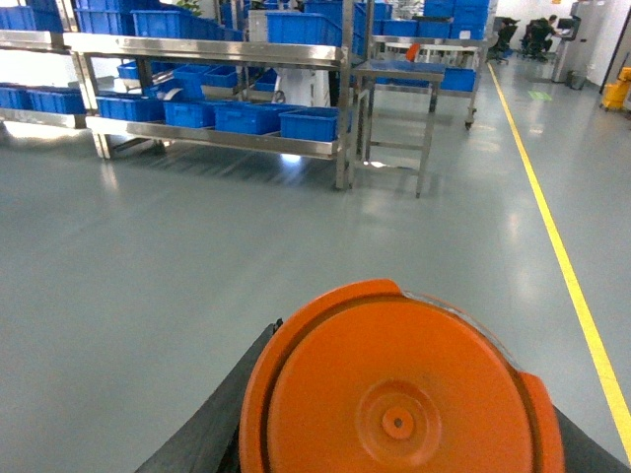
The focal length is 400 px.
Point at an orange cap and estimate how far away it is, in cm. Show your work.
Position in the image: (399, 389)
Endpoints: (250, 375), (534, 375)
Size in the image = 534 - 250 = 284 px
Real size ≈ 5.1 cm
Distance from the camera = focal length × real size / size in the image = 400 × 5.1 / 284 = 7.2 cm
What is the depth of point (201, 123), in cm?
274.0
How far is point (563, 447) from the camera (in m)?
0.064
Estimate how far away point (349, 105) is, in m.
2.484
